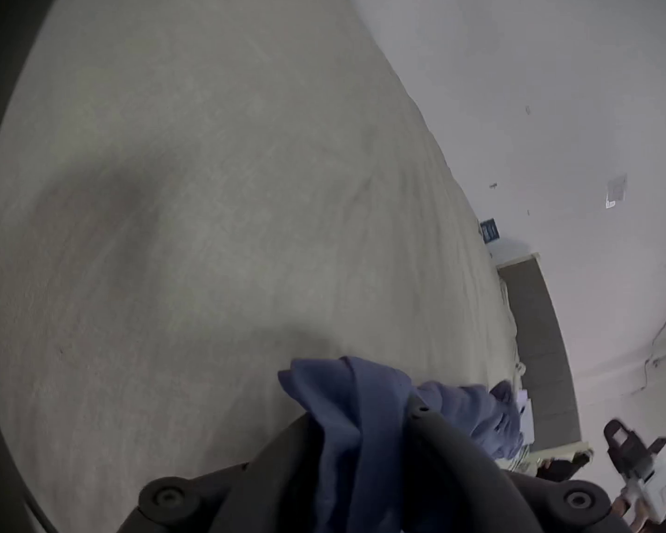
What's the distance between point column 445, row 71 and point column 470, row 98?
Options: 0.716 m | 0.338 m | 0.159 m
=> 0.159 m
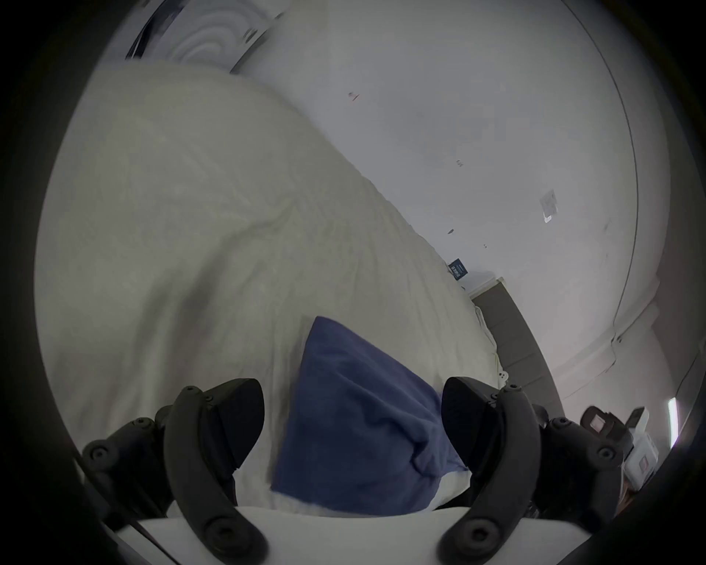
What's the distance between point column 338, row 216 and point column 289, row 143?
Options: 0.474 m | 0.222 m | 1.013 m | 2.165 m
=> 0.222 m
